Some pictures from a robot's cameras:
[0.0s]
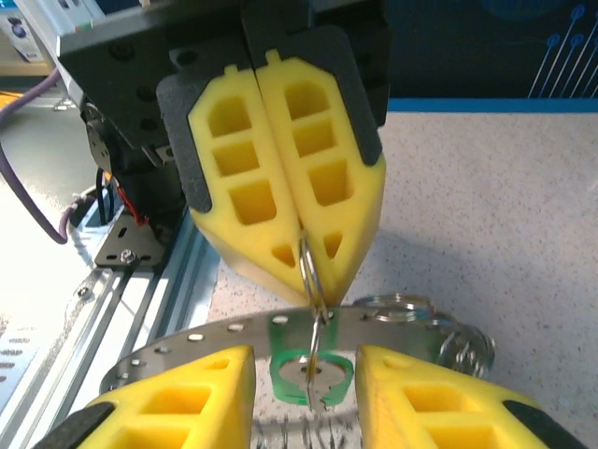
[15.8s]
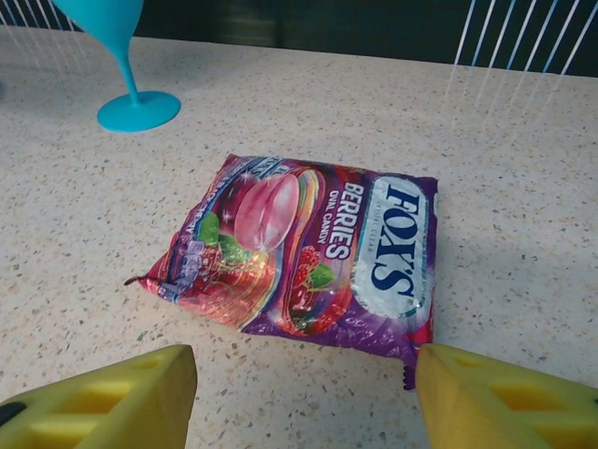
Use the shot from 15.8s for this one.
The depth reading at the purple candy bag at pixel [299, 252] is nineteen centimetres.
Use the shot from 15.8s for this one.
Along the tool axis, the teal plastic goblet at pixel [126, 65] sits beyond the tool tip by twenty-seven centimetres.
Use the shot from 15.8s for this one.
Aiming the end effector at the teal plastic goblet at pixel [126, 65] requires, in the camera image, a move up.
